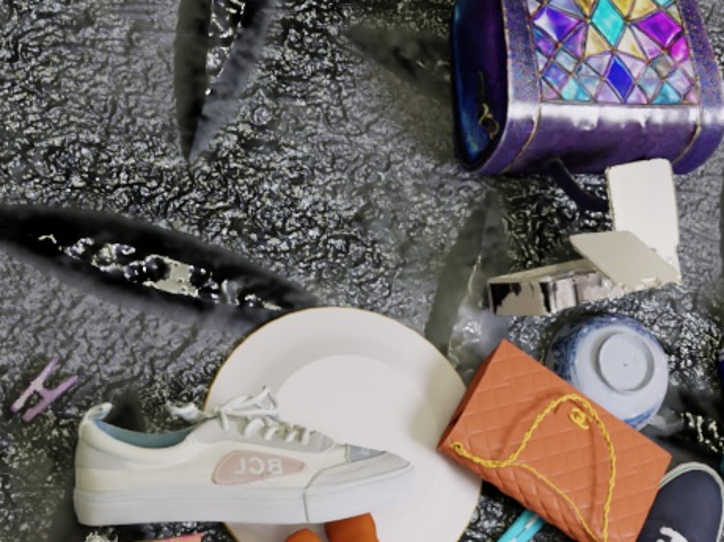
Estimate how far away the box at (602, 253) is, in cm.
114.6
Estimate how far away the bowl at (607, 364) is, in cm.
122.2
